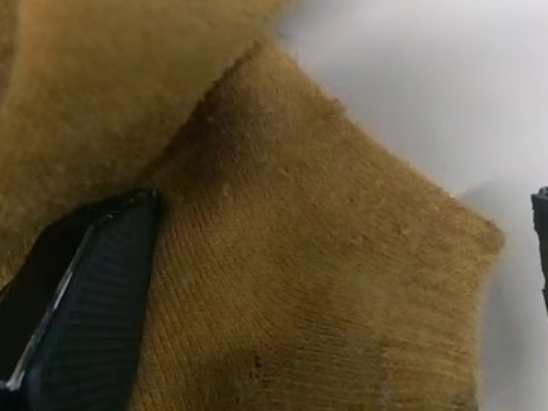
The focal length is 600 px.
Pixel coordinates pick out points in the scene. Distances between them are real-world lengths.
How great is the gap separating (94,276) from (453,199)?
59mm

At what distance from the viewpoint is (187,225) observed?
0.096 metres

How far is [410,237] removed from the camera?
0.097 metres

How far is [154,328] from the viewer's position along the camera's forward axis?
3.63 inches

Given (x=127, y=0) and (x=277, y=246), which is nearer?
(x=127, y=0)

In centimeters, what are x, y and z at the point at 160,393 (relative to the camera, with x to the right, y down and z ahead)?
(-1.7, 2.7, 9.0)

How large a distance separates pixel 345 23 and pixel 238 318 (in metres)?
0.061

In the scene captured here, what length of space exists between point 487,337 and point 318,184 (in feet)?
0.148

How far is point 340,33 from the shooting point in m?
0.116

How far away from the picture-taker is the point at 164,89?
81mm

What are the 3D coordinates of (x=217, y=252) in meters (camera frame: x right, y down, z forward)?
(-0.009, 0.007, 0.096)

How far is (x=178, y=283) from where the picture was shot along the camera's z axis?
9.4 cm

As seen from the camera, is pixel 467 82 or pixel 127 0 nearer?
pixel 127 0

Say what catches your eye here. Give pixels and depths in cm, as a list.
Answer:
- flat sock (270,292): 9.5 cm

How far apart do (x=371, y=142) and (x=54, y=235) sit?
0.176ft

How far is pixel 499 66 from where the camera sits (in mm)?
123

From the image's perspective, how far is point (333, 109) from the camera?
0.333 ft

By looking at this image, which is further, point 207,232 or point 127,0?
point 207,232
